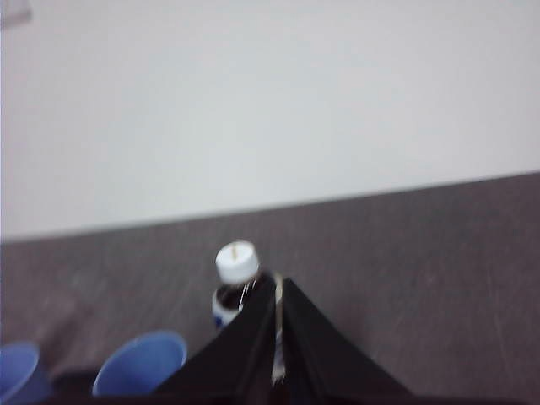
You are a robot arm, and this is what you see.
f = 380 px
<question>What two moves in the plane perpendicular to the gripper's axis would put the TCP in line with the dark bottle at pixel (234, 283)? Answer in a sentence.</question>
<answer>Move the gripper 1.2 inches left and 3.3 inches down.</answer>
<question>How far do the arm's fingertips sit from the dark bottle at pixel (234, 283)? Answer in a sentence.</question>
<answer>Distance is 6.3 inches.</answer>
